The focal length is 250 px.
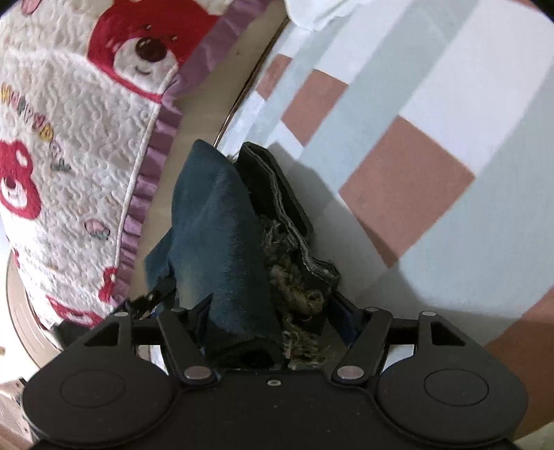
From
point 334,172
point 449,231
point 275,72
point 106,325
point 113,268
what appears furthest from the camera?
point 113,268

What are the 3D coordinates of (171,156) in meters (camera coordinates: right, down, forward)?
(-0.188, -0.153, 0.432)

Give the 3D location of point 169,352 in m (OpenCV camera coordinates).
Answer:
(-0.030, 0.033, 0.064)

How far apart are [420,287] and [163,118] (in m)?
0.423

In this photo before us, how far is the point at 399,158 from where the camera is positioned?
0.128 meters

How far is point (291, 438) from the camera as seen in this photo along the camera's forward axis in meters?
0.038

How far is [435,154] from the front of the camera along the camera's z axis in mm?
108

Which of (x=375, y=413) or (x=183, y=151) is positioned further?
(x=183, y=151)

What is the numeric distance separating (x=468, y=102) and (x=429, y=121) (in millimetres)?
27

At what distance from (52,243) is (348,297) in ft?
2.263

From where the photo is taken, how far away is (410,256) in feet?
0.379

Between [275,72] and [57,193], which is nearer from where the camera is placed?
[275,72]

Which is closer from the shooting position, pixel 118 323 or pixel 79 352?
pixel 79 352

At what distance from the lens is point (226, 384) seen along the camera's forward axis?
0.174 feet

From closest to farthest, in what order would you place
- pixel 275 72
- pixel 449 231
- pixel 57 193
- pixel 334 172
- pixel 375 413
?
pixel 375 413 → pixel 449 231 → pixel 334 172 → pixel 275 72 → pixel 57 193

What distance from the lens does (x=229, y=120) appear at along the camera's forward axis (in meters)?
0.399

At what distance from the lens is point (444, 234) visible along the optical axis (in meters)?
0.101

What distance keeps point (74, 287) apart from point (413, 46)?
2.859ft

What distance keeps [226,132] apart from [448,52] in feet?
1.194

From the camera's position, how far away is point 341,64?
18.0 cm

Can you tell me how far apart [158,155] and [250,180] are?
12.02 inches

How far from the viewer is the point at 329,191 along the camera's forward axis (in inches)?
6.84

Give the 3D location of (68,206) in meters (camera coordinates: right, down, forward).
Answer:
(-0.447, -0.071, 0.423)
